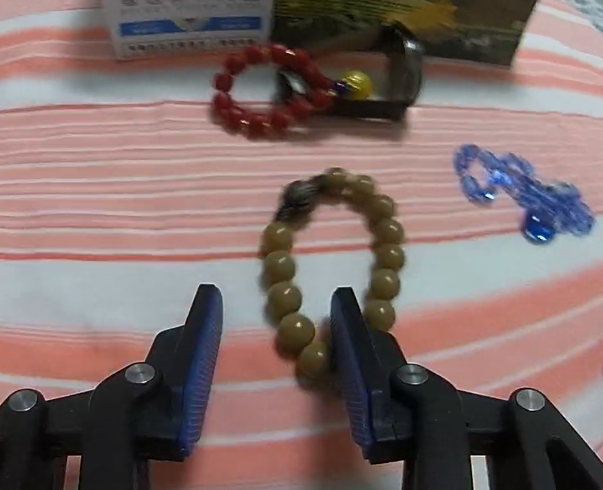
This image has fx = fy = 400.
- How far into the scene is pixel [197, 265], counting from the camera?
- Approx. 13.6 centimeters
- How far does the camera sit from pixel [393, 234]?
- Approx. 14.9 centimeters
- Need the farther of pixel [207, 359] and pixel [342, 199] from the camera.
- Pixel [342, 199]
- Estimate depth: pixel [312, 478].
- Approx. 10.6 centimeters
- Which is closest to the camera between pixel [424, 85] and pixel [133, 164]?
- Pixel [133, 164]
